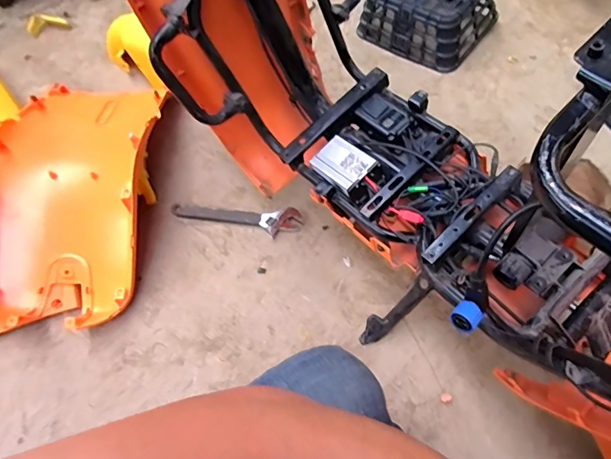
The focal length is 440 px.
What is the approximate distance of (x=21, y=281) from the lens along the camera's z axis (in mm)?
906

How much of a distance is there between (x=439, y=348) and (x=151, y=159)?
77.6 cm

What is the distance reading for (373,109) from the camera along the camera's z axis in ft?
2.412

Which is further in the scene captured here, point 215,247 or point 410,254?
point 215,247

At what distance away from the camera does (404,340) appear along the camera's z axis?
0.765 metres

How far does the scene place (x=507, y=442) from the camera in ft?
2.104

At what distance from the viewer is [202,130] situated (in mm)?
1104

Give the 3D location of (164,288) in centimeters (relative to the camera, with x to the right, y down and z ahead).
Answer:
(-27.8, 12.3, 91.7)

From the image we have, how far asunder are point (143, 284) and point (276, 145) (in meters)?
0.415

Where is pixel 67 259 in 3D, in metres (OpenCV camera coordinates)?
(-0.461, 0.065, 0.929)

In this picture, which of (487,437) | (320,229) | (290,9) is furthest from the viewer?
(320,229)

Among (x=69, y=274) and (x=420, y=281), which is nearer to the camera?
(x=420, y=281)

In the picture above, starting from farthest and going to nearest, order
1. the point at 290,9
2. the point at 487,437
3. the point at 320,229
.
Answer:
the point at 320,229 > the point at 290,9 > the point at 487,437

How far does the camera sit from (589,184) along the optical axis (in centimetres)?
79.5

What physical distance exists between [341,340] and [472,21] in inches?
33.69

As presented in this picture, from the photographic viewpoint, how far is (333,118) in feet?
2.474

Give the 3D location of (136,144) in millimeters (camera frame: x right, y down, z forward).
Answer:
(-321, -160, 921)

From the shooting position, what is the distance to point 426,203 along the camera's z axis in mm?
635

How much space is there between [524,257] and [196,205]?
2.338 feet

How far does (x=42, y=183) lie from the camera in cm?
93.9

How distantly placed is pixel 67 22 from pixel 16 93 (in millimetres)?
286

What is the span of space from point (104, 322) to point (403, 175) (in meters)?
0.626

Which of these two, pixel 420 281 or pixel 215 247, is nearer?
pixel 420 281
